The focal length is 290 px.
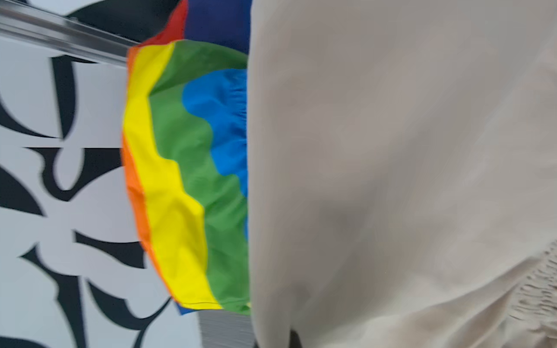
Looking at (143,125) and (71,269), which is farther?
(71,269)

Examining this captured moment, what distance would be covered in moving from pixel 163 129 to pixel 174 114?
20 millimetres

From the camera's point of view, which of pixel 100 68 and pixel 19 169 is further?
pixel 100 68

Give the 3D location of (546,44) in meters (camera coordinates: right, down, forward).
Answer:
(0.140, -0.063, 0.157)

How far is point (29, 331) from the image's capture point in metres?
0.336

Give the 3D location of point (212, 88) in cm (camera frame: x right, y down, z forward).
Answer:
(-4.6, -5.6, 20.5)

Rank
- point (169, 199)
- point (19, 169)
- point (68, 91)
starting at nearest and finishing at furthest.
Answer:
point (169, 199) < point (19, 169) < point (68, 91)

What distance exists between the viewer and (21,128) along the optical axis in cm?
37.1

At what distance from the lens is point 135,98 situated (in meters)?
0.275

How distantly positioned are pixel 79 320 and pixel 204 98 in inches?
14.25

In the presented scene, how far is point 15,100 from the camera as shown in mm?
372

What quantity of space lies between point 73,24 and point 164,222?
315mm

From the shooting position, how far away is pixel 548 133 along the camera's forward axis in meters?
0.157

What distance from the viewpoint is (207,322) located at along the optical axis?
421 mm

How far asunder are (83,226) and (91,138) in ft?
0.408

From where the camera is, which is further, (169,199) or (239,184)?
(169,199)

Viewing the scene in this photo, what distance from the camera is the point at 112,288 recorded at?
42.1cm

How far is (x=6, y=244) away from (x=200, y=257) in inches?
9.94

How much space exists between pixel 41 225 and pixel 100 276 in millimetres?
100

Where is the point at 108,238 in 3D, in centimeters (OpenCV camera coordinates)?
(-25.7, 9.1, 42.9)

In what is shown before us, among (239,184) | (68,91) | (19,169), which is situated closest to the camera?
(239,184)

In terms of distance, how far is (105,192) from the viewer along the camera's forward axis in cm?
43.9

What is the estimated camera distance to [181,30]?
299 mm
